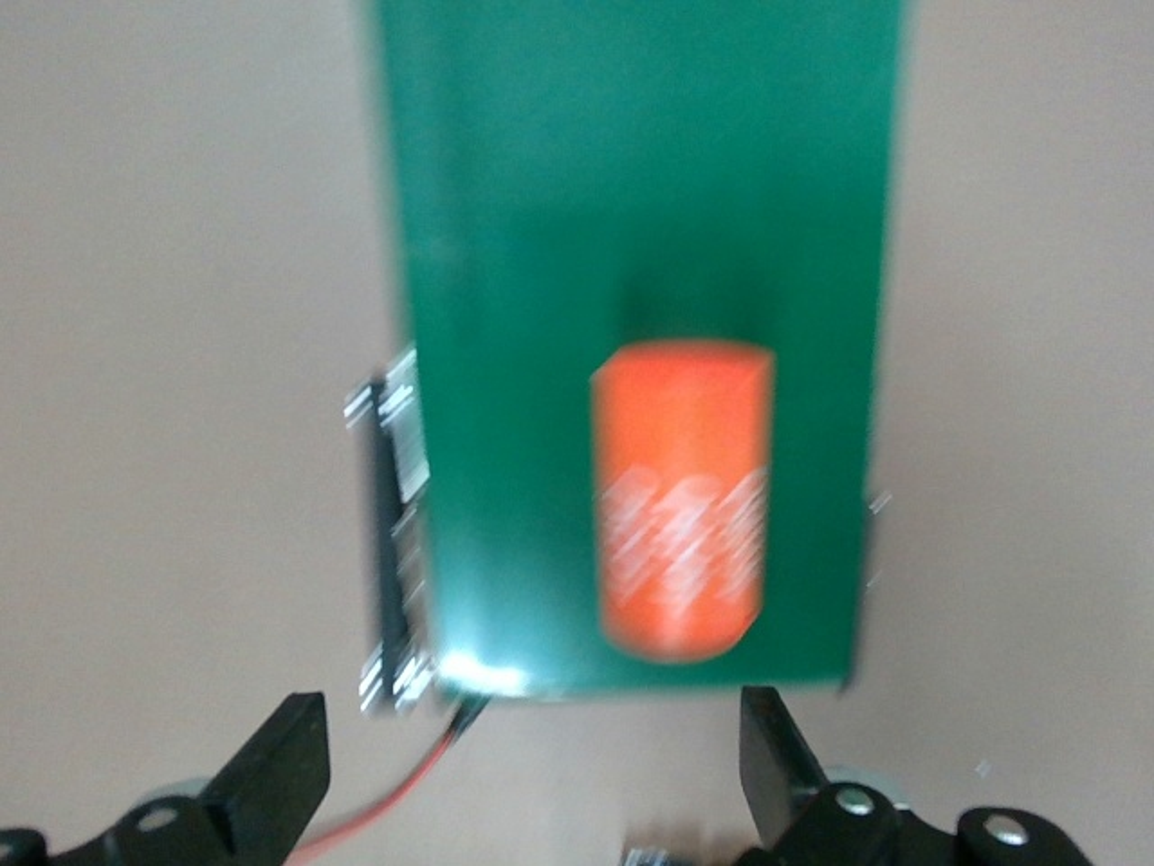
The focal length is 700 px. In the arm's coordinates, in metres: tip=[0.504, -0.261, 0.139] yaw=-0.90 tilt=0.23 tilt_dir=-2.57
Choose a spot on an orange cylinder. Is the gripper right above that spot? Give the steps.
Orange cylinder: at (682, 406)
Where the gripper would land: (557, 552)
Gap right in the picture ≈ 0.036 m
Gap up in the picture ≈ 0.062 m
Picture right, in the arm's axes = (cos(yaw), sin(yaw)) = (cos(-0.90), sin(-0.90)) = (0.622, -0.783)
Picture up, in the arm's axes = (-sin(yaw), cos(yaw)) = (0.783, 0.622)
Move = gap right · picture right + gap up · picture up = 0.036 · (0.622, -0.783) + 0.062 · (0.783, 0.622) = (0.071, 0.010) m
Target = tip + move = (0.504, -0.261) + (0.071, 0.010) = (0.575, -0.251) m
Distance to move = √(0.071² + 0.010²) = 0.072 m
Lined up (within 0.02 m)? 0.072 ≥ 0.02, so no
